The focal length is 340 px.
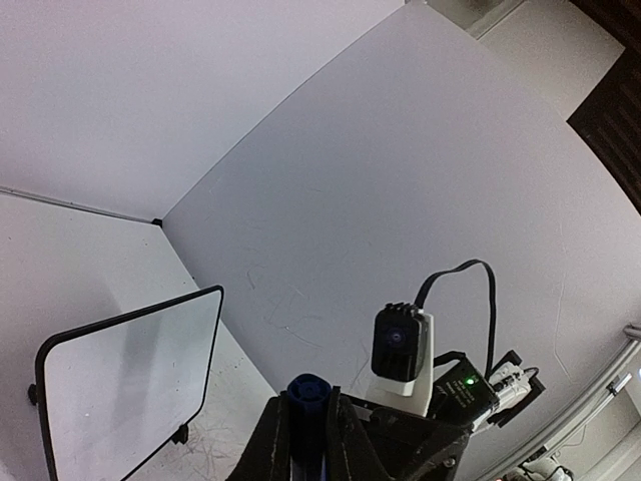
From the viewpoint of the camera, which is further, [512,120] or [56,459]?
[512,120]

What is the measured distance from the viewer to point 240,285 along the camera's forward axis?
32.06 inches

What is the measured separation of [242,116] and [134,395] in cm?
68.0

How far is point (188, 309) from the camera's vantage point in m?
0.37

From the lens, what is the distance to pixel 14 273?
0.36 metres

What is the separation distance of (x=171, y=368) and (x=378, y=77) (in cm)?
77.8

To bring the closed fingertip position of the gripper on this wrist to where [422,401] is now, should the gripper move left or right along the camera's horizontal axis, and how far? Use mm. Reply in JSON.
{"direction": "right", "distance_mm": 85}

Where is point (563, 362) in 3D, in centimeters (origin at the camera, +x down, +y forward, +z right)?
(29.0, 59.1, 57.1)

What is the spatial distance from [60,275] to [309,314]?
52.7 centimetres

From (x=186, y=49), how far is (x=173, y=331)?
48.5 centimetres

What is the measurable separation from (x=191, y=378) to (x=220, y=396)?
19.0cm

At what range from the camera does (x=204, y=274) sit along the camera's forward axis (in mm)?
840

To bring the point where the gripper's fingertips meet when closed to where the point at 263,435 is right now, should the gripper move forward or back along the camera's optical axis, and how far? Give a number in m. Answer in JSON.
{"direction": "back", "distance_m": 0.025}

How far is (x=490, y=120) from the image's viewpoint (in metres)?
0.70

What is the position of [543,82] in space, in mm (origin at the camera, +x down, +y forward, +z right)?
(-704, 1226, 1076)

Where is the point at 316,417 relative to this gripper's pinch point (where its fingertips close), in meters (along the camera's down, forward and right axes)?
(-0.004, -0.013, 0.001)

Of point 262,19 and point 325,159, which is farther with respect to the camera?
point 325,159

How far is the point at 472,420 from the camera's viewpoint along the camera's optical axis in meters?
0.25

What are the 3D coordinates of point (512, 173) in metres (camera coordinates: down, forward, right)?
(-0.137, 0.676, 0.455)

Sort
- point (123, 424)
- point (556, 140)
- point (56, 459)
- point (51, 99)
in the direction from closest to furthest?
point (56, 459)
point (123, 424)
point (51, 99)
point (556, 140)

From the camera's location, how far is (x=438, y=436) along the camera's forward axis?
0.18 metres

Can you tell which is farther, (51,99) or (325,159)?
(325,159)

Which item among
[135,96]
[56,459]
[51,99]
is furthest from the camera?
[135,96]

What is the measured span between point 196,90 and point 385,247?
0.52m

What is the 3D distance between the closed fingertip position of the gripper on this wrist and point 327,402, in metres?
0.01

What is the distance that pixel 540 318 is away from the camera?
623 millimetres

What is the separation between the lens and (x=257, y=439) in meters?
0.07
